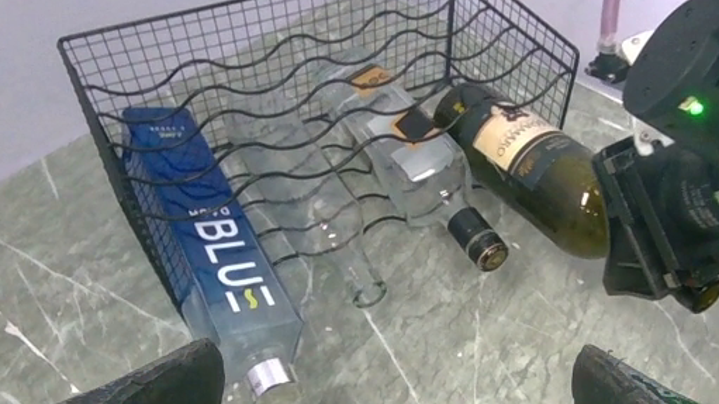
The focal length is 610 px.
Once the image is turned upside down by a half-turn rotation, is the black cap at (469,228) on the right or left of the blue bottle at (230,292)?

left

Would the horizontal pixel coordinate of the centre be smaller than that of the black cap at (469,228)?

yes

